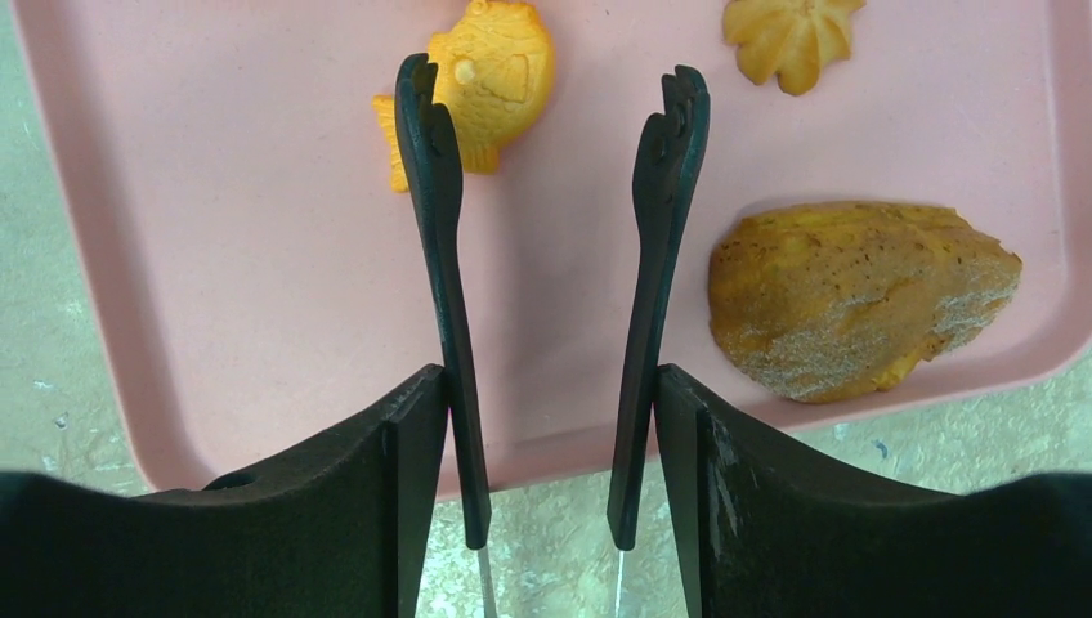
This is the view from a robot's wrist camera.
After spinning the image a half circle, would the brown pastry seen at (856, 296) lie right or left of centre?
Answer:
left
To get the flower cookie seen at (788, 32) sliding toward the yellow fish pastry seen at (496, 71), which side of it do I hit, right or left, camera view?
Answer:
right
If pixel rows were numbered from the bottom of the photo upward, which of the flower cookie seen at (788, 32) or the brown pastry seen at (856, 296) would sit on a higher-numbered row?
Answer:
the flower cookie
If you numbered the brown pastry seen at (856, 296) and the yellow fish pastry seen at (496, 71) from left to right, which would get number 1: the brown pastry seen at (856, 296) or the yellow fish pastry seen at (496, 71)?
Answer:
the yellow fish pastry
